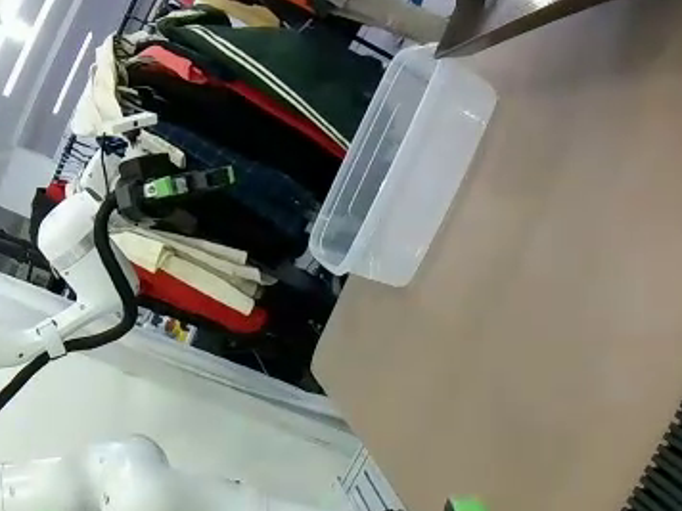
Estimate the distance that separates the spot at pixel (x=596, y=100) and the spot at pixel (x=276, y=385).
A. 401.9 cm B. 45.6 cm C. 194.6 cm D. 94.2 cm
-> C
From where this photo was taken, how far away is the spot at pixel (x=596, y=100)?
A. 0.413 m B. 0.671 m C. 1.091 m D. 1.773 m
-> B
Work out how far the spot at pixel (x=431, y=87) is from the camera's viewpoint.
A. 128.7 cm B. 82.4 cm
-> B
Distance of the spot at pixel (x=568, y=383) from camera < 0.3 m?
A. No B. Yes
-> A
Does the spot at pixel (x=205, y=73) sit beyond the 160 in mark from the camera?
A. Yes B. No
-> B
